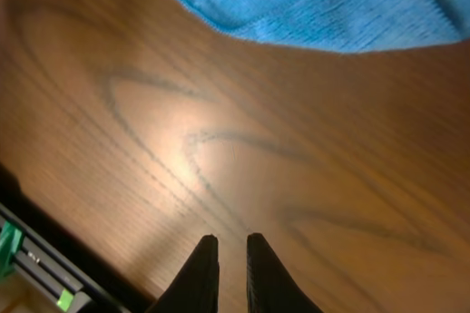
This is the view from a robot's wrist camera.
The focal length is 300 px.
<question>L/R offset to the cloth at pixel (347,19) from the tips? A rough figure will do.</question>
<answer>Right by 3 in.</answer>
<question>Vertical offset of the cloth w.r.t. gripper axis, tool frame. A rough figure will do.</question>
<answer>Up by 3 in.</answer>
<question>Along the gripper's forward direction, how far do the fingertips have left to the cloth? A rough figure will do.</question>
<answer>5 in.</answer>
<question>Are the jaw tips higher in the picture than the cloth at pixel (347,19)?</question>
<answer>No.</answer>
